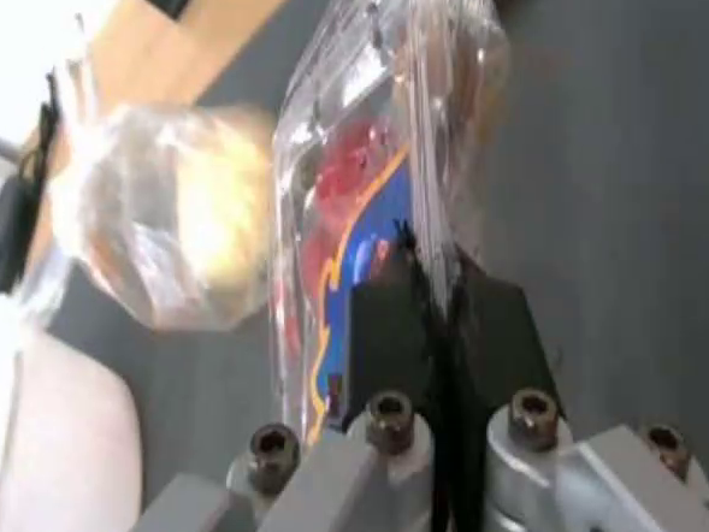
The surface at 437,108 appears at a camera distance of 12.7 cm.
The estimated depth of the surface at 247,140 from the camera is 30.3 cm.
The range offset of the surface at 231,119 beyond the surface at 524,236 is 9.2 cm.
The surface at 317,199 is at a depth of 15.6 cm.
The range from the camera to the surface at 152,370 is 39.4 cm.
The estimated depth of the surface at 106,148 from the camera is 28.5 cm.
